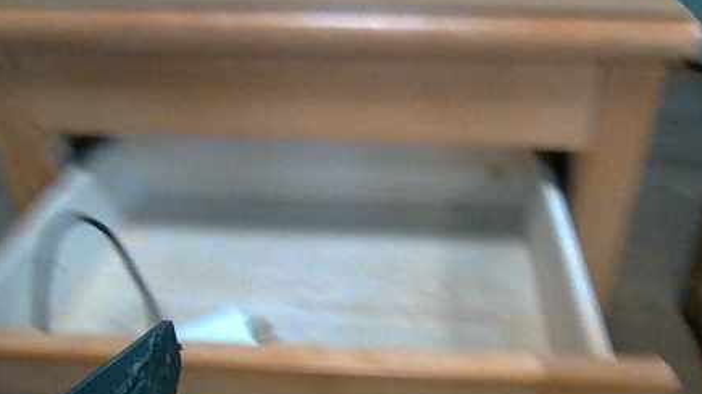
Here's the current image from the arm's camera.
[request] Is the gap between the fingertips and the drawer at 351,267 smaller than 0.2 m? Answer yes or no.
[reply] no
